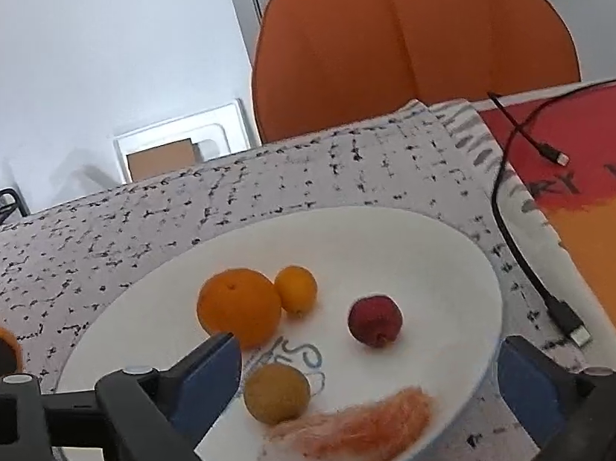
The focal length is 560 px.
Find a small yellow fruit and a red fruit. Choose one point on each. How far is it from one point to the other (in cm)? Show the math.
Small yellow fruit: pixel (296, 288), depth ≈ 27.8 cm
Red fruit: pixel (375, 320), depth ≈ 24.3 cm
Difference across the image ≈ 4.0 cm
Depth difference = 27.8 − 24.3 = 3.5 cm
Straight-line distance = √(difference across the image² + depth difference²) = √(4.0² + 3.5²) = 5.3 cm
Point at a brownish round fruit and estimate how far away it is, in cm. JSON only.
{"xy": [275, 392], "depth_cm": 21.3}
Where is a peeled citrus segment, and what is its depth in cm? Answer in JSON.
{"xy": [351, 437], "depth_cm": 17.8}
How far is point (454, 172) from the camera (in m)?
0.407
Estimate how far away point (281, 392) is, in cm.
21.3
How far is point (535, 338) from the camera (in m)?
0.236
